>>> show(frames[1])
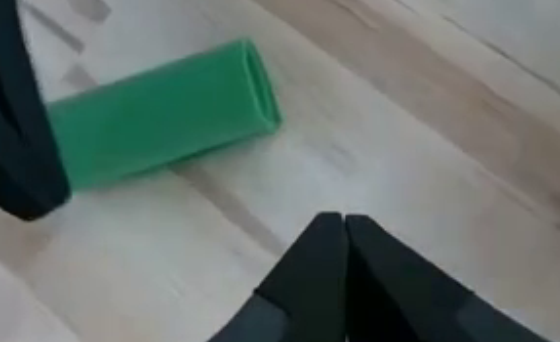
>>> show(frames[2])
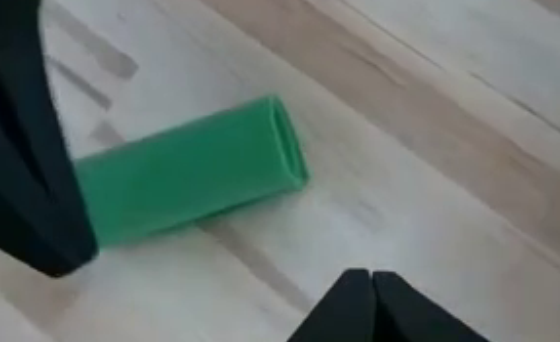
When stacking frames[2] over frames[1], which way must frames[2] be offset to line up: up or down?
up
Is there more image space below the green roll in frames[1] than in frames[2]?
yes
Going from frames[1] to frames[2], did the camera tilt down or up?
up
